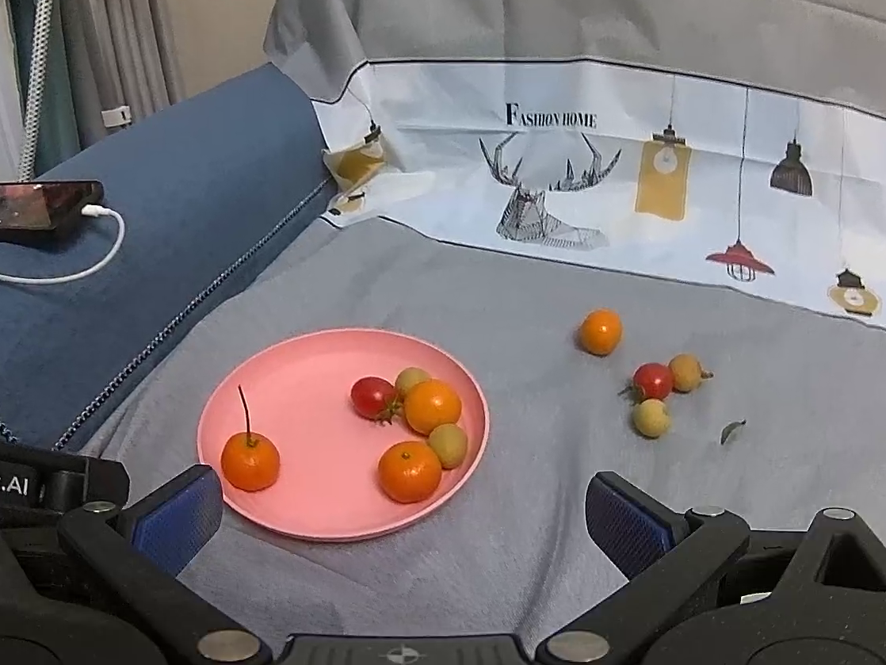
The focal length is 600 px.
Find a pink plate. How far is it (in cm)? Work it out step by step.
Pixel: (300, 390)
Endpoints: (196, 434), (488, 434)
Apparent size = 488 − 196 = 292 px
Physical size ≈ 19.8 cm
Depth = focal length × physical size ÷ apparent size = 600 × 19.8 ÷ 292 = 40.7 cm
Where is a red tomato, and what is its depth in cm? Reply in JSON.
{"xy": [373, 395], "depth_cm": 41.5}
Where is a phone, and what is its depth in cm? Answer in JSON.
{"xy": [19, 204], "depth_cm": 38.5}
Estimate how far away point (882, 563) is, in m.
0.063
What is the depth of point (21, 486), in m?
0.115
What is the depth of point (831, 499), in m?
0.322
